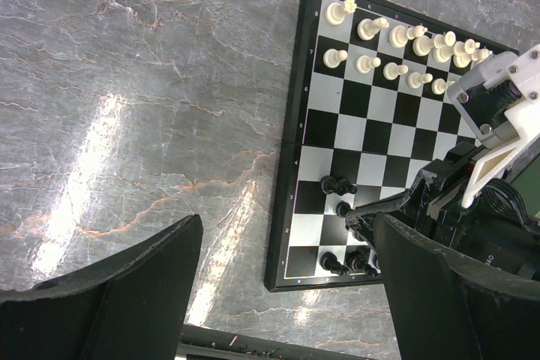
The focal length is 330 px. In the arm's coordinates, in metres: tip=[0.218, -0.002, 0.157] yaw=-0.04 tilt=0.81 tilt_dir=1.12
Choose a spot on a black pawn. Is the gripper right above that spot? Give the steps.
Black pawn: pixel (331, 265)
Going straight down, the gripper lands at: (222, 178)
Offset right in the picture ≈ 0.101 m
Offset up in the picture ≈ -0.091 m
Picture right, in the arm's axes = (cos(yaw), sin(yaw)) = (cos(-0.04), sin(-0.04)) = (0.999, -0.040)
Picture up, in the arm's axes = (-sin(yaw), cos(yaw)) = (0.040, 0.999)
Move = offset right * picture right + offset up * picture up = 0.101 * (0.999, -0.040) + (-0.091) * (0.040, 0.999) = (0.097, -0.095) m
Target = tip + move = (0.218, -0.002) + (0.097, -0.095) = (0.315, -0.097) m
Distance to move = sqrt(0.097^2 + (-0.095)^2) = 0.136 m
Lined up (within 0.02 m)? 0.136 >= 0.02, so no
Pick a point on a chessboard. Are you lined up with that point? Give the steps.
Chessboard: pixel (371, 127)
Going straight down, the gripper lands at: (222, 178)
Offset right in the picture ≈ 0.142 m
Offset up in the picture ≈ 0.045 m
Picture right, in the arm's axes = (cos(yaw), sin(yaw)) = (cos(-0.04), sin(-0.04)) = (0.999, -0.040)
Picture up, in the arm's axes = (-sin(yaw), cos(yaw)) = (0.040, 0.999)
Move = offset right * picture right + offset up * picture up = 0.142 * (0.999, -0.040) + 0.045 * (0.040, 0.999) = (0.144, 0.039) m
Target = tip + move = (0.218, -0.002) + (0.144, 0.039) = (0.362, 0.037) m
Distance to move = sqrt(0.144^2 + 0.039^2) = 0.149 m
Lined up (within 0.02 m)? 0.149 >= 0.02, so no
